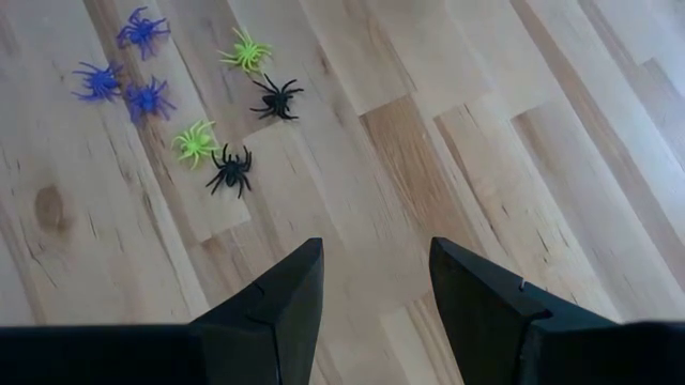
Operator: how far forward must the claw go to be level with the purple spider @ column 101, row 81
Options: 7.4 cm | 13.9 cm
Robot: 13.9 cm
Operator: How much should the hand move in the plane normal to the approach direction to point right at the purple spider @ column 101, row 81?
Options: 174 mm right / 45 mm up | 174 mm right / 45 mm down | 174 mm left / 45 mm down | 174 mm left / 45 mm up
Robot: 174 mm left / 45 mm up
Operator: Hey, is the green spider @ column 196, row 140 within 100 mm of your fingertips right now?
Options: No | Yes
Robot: No
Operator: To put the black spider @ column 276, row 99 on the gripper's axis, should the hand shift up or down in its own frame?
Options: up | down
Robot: up
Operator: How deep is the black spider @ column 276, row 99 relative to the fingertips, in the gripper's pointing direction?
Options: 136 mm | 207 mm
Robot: 136 mm
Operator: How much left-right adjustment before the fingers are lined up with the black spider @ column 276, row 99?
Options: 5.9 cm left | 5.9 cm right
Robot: 5.9 cm left
